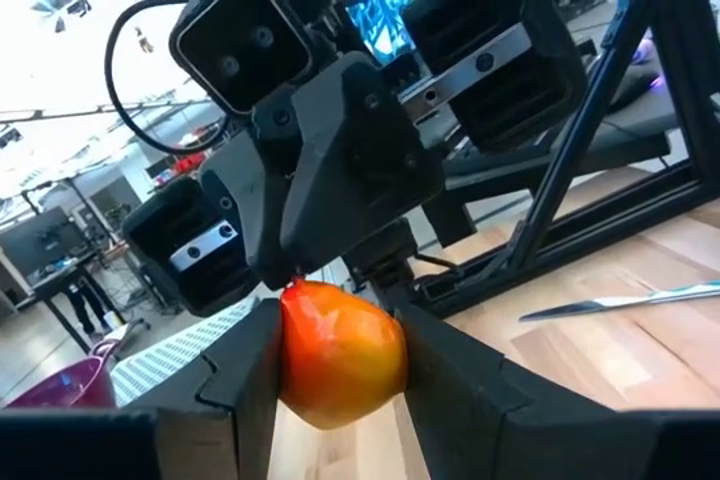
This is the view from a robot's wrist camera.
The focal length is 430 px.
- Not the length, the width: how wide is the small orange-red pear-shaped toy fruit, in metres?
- ~0.026 meters
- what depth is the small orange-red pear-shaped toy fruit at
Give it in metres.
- ~0.088 meters
